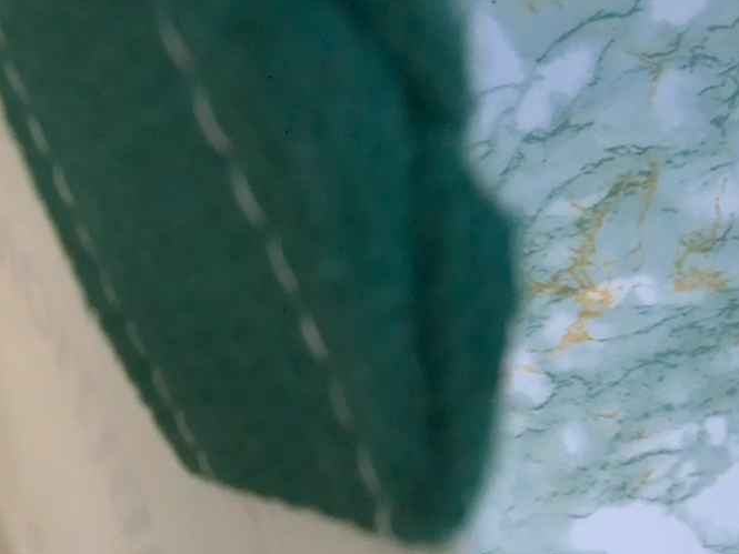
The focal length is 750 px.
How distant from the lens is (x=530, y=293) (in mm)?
245

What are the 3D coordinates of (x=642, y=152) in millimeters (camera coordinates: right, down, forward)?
(79, -33, 259)

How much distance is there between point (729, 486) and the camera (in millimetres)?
256

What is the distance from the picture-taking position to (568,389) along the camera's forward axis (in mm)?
245

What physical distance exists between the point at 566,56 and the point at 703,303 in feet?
0.273

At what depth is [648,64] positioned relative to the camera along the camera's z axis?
0.862 ft

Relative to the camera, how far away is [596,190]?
0.254 m

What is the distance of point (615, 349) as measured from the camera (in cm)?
25.0

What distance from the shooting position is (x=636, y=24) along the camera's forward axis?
0.862ft

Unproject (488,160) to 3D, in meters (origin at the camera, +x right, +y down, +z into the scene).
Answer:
(0.033, -0.031, 0.245)

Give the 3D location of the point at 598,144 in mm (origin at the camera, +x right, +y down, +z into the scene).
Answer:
(66, -35, 255)

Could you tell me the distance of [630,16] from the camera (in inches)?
10.34

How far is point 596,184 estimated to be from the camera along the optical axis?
0.254 meters
